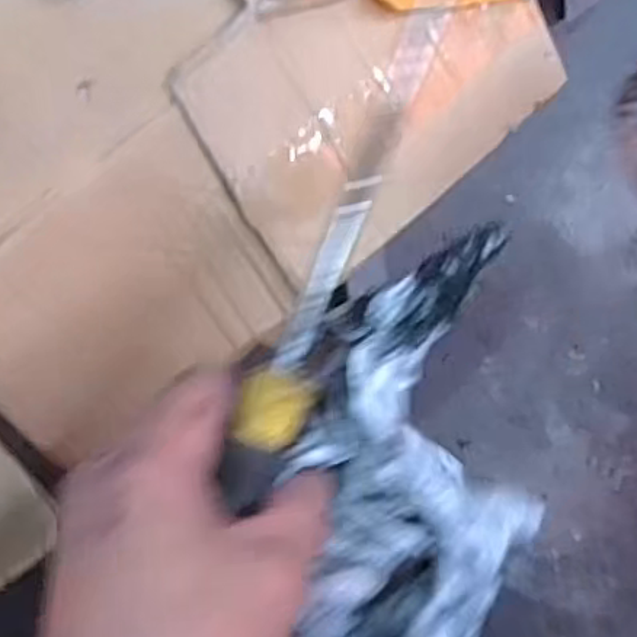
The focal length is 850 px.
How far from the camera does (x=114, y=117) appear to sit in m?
0.44

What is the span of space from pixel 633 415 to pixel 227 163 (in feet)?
1.53

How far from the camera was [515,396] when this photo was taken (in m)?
0.76

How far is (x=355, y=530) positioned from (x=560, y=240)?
0.60m

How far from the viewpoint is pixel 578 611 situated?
68.6cm

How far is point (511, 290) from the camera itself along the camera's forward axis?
0.81 metres

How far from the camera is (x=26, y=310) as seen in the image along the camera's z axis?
43.0 cm

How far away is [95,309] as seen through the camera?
0.46m

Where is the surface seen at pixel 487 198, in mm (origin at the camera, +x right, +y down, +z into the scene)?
(163, -114, 851)

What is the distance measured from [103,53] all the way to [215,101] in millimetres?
65

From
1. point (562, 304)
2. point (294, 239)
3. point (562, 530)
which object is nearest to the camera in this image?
point (294, 239)

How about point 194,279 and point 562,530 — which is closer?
point 194,279

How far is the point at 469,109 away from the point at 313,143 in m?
0.11

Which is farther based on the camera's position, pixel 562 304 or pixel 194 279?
pixel 562 304

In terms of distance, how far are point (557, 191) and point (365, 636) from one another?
0.63 meters

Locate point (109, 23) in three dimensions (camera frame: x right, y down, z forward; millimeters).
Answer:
(-111, -155, 458)

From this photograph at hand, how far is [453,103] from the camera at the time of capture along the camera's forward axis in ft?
1.71

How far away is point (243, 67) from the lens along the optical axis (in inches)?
17.70

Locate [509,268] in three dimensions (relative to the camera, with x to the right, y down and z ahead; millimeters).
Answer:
(177, -45, 816)

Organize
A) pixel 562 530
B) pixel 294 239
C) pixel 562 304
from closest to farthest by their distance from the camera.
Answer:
pixel 294 239 → pixel 562 530 → pixel 562 304

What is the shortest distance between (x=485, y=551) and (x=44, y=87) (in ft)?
1.04

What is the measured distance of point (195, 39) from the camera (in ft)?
1.50
